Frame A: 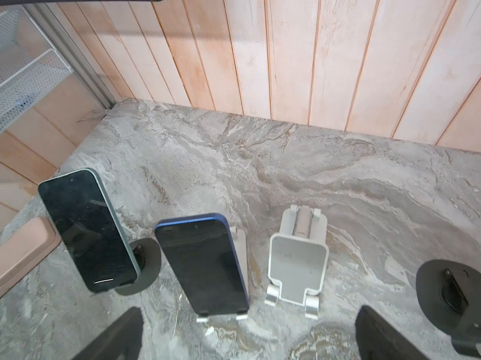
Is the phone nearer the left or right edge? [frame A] left
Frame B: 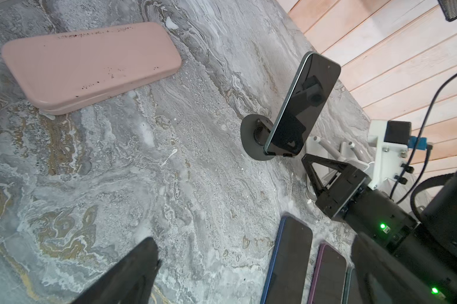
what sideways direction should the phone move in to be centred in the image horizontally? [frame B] left
